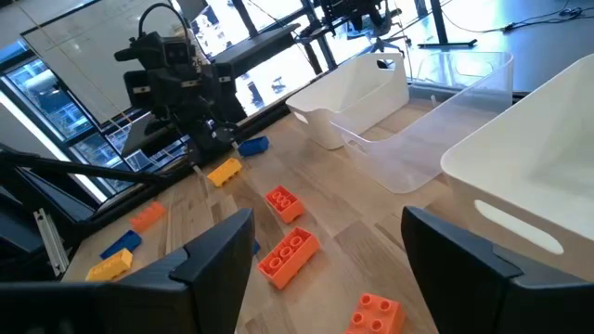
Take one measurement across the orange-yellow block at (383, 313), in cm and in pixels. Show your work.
Actual size ≈ 3.9 cm
Endpoints: (353, 313), (404, 313)
Apparent size = 404 − 353 = 51 px
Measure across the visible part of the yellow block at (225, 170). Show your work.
Actual size ≈ 6.4 cm
Endpoints: (212, 181), (238, 161)
Apparent size = √((238 − 212)² + (181 − 161)²) = 33 px
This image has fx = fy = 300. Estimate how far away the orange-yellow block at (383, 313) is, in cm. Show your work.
Depth = focal length × actual size ÷ apparent size = 300 × 3.9 ÷ 51 = 22.9 cm
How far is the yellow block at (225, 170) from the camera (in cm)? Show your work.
Depth = focal length × actual size ÷ apparent size = 300 × 6.4 ÷ 33 = 58.2 cm
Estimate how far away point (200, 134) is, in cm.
70.9
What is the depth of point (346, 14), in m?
2.603
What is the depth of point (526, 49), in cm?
245.4
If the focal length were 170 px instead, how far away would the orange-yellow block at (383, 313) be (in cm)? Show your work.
Depth = focal length × actual size ÷ apparent size = 170 × 3.9 ÷ 51 = 13.0 cm
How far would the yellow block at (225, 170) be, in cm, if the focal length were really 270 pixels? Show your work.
Depth = focal length × actual size ÷ apparent size = 270 × 6.4 ÷ 33 = 52.4 cm
